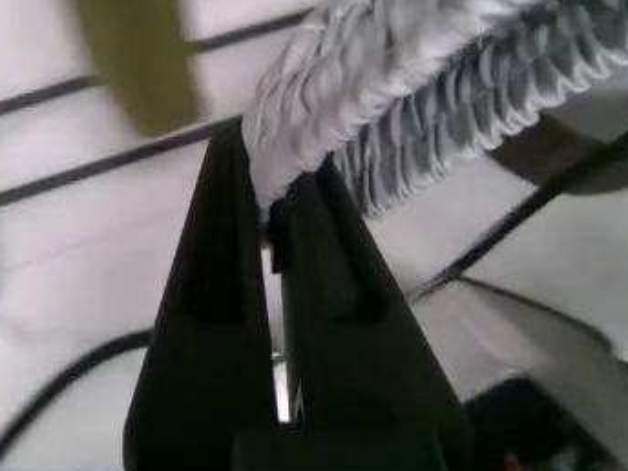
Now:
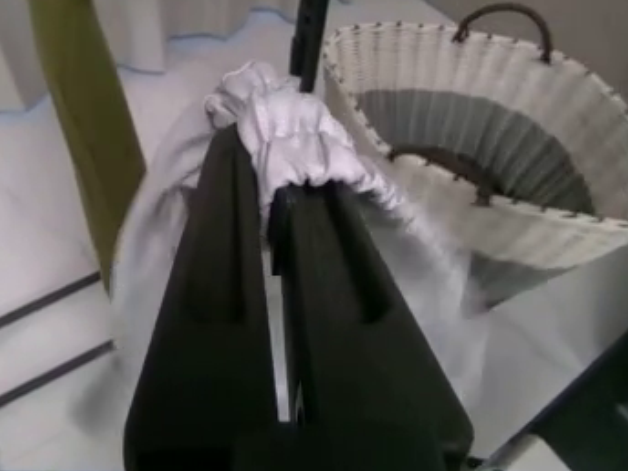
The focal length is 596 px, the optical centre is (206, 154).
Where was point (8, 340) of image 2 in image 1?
[26, 125]
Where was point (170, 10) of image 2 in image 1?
out of view
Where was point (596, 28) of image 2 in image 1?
out of view
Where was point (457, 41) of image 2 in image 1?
out of view
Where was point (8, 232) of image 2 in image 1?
out of view
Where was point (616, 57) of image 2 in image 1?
out of view
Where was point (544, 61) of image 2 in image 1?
out of view
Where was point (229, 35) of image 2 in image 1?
out of view
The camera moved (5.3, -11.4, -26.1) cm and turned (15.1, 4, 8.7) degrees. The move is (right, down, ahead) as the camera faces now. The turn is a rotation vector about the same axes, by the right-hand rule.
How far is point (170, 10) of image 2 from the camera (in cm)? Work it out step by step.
Match in image 1: out of view, so can't triangulate
Depth ≈ 149.6 cm
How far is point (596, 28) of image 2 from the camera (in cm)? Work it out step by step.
Match in image 1: out of view, so can't triangulate
Depth ≈ 137.5 cm
